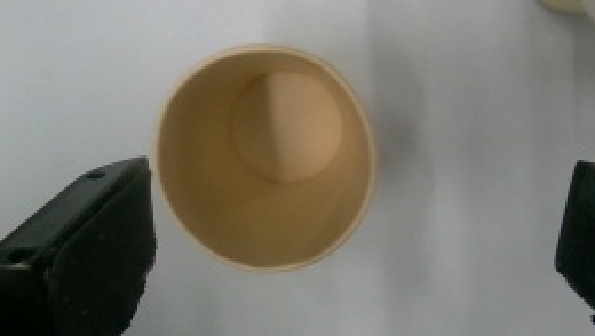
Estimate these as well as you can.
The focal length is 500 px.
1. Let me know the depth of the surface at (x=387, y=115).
234 mm
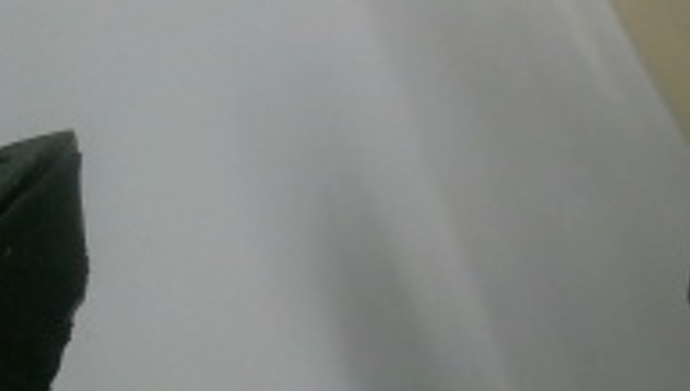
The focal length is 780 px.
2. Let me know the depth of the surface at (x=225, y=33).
223 mm
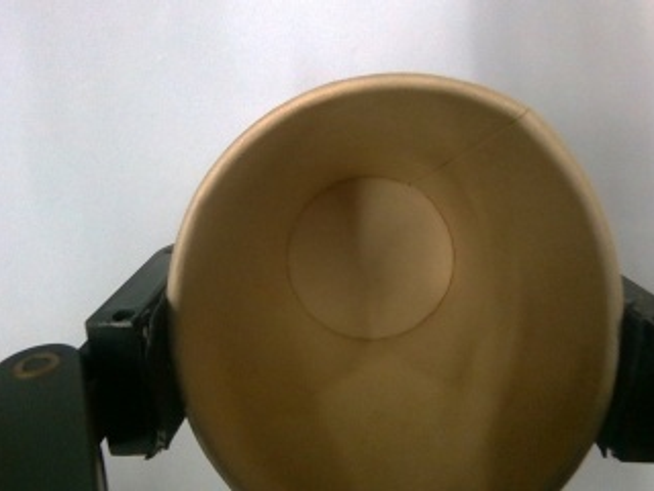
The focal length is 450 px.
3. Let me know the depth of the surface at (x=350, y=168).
103 mm
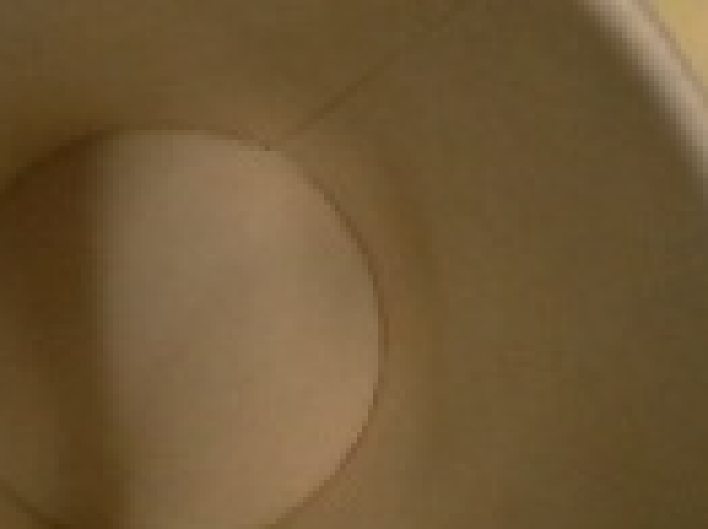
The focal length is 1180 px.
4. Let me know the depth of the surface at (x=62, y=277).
130 mm
